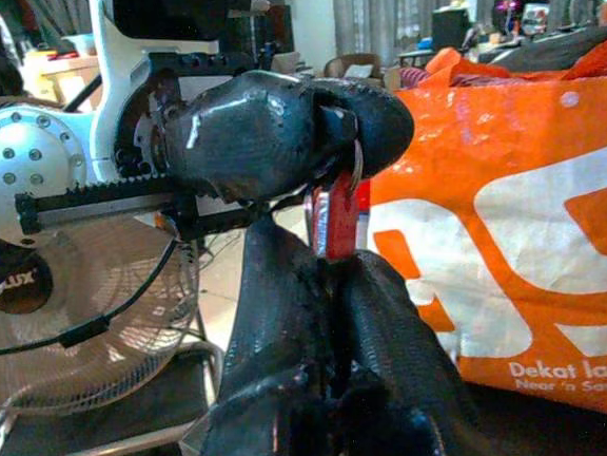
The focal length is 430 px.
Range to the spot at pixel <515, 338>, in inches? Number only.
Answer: 16.4
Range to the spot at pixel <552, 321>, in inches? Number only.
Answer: 15.4
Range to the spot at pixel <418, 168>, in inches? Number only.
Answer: 17.1
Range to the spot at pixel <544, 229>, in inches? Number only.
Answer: 14.5
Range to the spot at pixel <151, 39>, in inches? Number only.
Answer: 5.8
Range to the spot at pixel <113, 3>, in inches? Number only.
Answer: 5.3
